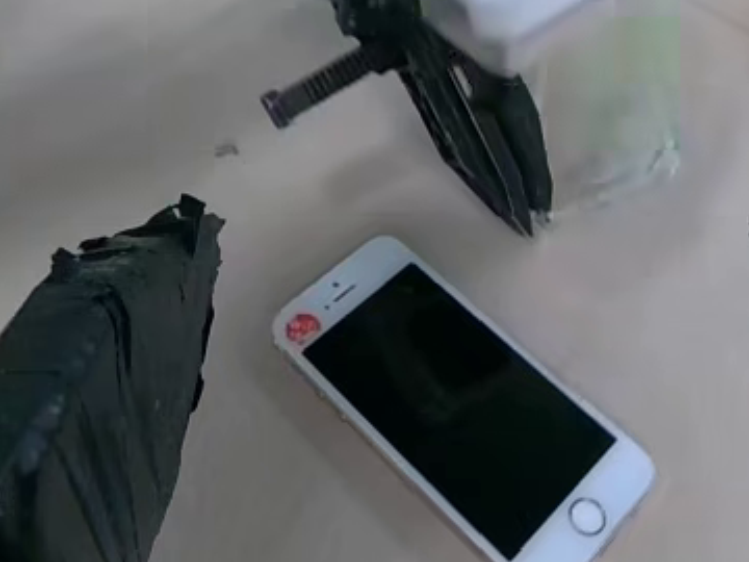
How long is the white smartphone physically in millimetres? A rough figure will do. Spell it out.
One hundred sixteen millimetres.

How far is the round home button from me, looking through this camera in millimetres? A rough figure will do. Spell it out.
Two hundred twenty-three millimetres.

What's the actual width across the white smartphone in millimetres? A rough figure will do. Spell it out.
Fifty-three millimetres.

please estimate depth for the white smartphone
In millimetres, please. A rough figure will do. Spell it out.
Two hundred twenty-nine millimetres.

